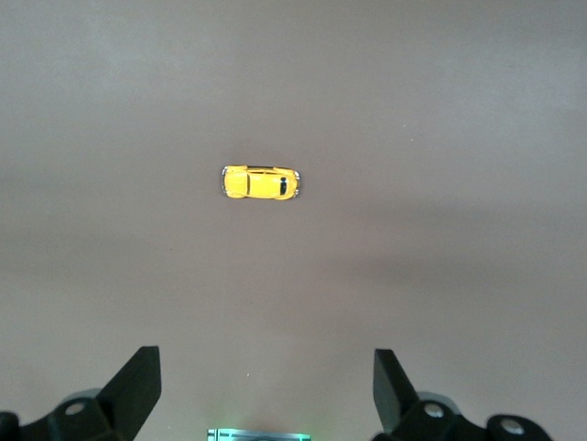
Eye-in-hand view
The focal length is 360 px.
(1) In this image, is the surface at (345,30) over 40 cm away from the camera? Return JSON.
Solution: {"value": true}
(2) For the log: distance between the surface at (227,218) and the surface at (83,258)? (in cm) Return JSON.
Solution: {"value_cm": 24}
(3) Find the distance between the surface at (345,30) and the surface at (328,334). (in cm) Return JSON.
Solution: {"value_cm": 47}
(4) Guess how far the surface at (175,372) is from the lens. (in cm) Return JSON.
Solution: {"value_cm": 64}
(5) From the camera, how far is the surface at (227,218)? (in cm) Return JSON.
Solution: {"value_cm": 57}
